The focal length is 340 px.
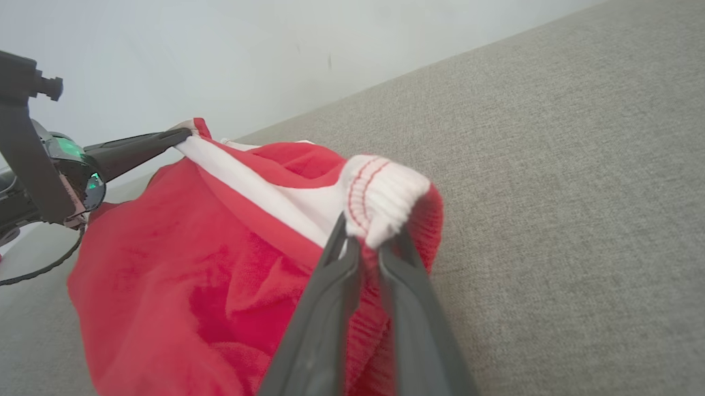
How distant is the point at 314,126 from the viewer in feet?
1.038

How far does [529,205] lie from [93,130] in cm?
76.8

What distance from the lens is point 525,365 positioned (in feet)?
0.335

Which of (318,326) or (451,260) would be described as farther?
(451,260)

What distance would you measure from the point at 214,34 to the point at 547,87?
0.477 metres

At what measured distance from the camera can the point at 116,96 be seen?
0.598 m

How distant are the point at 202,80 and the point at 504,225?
1.811 feet

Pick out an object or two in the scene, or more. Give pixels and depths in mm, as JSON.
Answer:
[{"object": "pale wall", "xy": [287, 5], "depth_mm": 467}]

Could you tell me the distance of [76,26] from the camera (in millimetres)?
532

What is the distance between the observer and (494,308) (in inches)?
4.68

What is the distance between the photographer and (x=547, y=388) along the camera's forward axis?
0.095m

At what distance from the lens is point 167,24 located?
1.670ft

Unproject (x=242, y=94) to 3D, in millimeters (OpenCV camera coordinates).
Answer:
(-177, -167, 558)

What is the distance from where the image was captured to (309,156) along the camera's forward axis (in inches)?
8.58

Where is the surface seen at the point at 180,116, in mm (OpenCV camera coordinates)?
(-294, -140, 599)

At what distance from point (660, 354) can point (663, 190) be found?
0.067 metres

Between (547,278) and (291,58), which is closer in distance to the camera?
(547,278)

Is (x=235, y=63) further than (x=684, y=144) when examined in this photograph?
Yes
